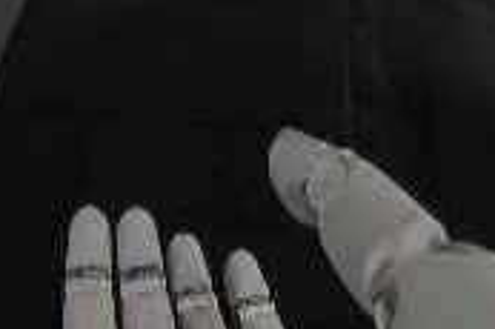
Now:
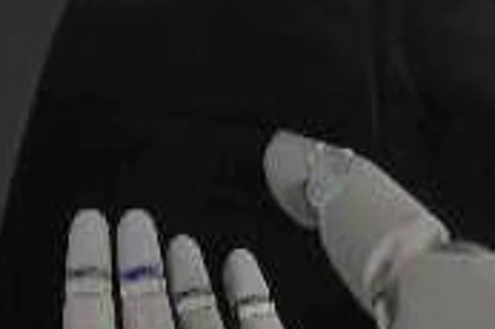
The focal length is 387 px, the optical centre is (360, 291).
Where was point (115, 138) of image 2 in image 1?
[93, 145]
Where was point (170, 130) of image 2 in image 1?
[148, 136]
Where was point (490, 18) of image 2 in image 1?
[477, 22]
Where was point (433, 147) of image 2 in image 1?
[417, 152]
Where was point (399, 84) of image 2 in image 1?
[382, 88]
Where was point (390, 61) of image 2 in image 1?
[374, 65]
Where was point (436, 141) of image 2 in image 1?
[420, 147]
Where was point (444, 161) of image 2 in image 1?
[428, 167]
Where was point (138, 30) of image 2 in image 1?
[118, 34]
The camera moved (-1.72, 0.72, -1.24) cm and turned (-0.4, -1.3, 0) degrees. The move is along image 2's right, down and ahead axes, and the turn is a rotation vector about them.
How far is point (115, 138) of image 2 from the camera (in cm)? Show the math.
Same point in image 1: (93, 145)
Lens distortion: too large to triangulate
Depth: about 53.1 cm
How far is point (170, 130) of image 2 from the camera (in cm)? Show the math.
Same point in image 1: (148, 136)
Lens distortion: too large to triangulate
Depth: about 56.4 cm
